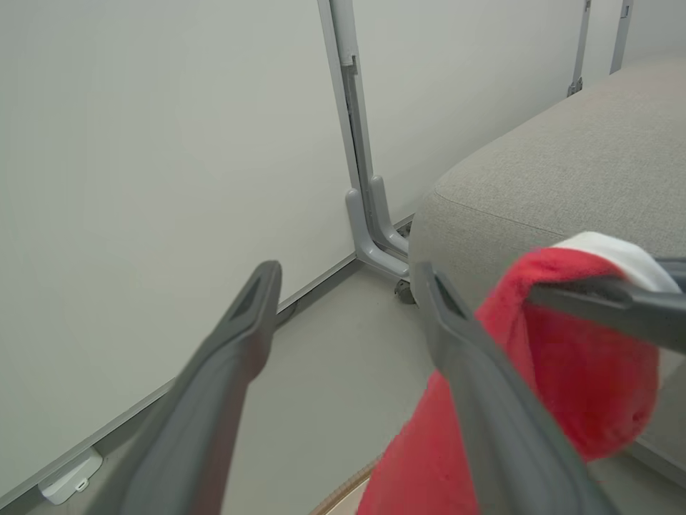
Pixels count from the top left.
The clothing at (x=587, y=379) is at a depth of 115 mm.
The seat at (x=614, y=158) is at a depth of 426 mm.
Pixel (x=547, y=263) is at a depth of 103 mm.
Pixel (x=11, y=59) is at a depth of 386 mm.
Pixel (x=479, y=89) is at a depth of 948 mm.
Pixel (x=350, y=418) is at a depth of 618 mm.
